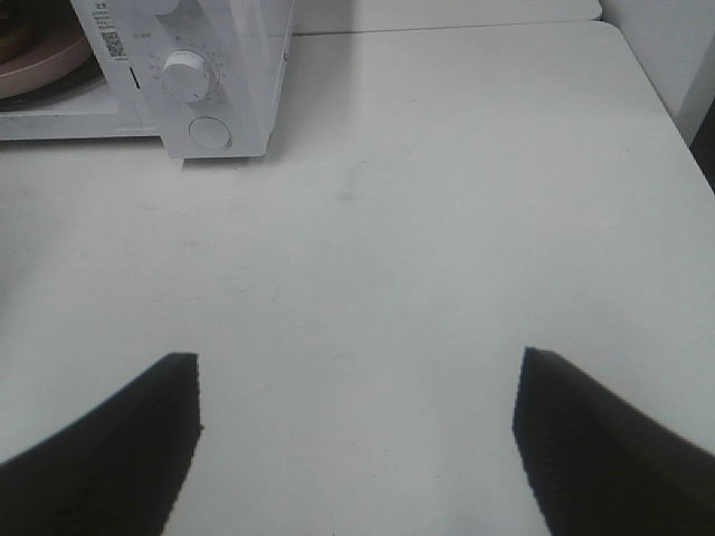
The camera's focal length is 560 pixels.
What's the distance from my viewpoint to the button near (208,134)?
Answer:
~0.502 m
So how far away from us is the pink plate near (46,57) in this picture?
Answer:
~0.568 m
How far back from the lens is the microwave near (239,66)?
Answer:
~0.449 m
